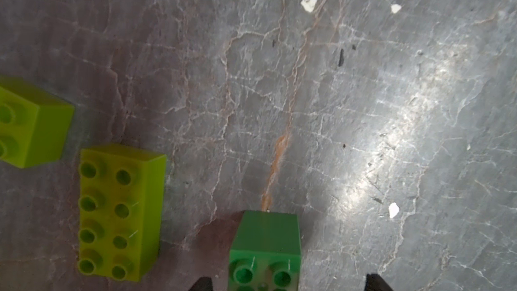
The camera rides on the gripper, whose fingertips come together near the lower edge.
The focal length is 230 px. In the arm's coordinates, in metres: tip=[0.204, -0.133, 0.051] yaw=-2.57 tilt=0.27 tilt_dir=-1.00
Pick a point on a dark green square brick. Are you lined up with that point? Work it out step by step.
Dark green square brick: at (264, 266)
Going straight down, the gripper lands at: (289, 283)
Offset right in the image ≈ -0.011 m
Offset up in the image ≈ 0.007 m
Image right, in the arm's axes = (cos(yaw), sin(yaw)) = (cos(-2.57), sin(-2.57)) = (-0.841, -0.541)
Image up, in the arm's axes = (-sin(yaw), cos(yaw)) = (0.541, -0.841)
Move = offset right · image right + offset up · image up = -0.011 · (-0.841, -0.541) + 0.007 · (0.541, -0.841) = (0.013, 0.000) m
Goal = tip + move = (0.204, -0.133) + (0.013, 0.000) = (0.217, -0.133) m
Length of the move = √(0.013² + 0.000²) = 0.013 m
Lined up (within 0.02 m)? 0.013 < 0.02, so yes
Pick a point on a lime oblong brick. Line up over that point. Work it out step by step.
Lime oblong brick: at (119, 209)
Going straight down, the gripper lands at: (289, 283)
Offset right in the image ≈ -0.083 m
Offset up in the image ≈ 0.025 m
Image right, in the arm's axes = (cos(yaw), sin(yaw)) = (cos(-2.57), sin(-2.57)) = (-0.841, -0.541)
Image up, in the arm's axes = (-sin(yaw), cos(yaw)) = (0.541, -0.841)
Move = offset right · image right + offset up · image up = -0.083 · (-0.841, -0.541) + 0.025 · (0.541, -0.841) = (0.083, 0.024) m
Goal = tip + move = (0.204, -0.133) + (0.083, 0.024) = (0.287, -0.109) m
Length of the move = √(0.083² + 0.024²) = 0.086 m
Lined up already (within 0.02 m)? 0.086 ≥ 0.02, so no
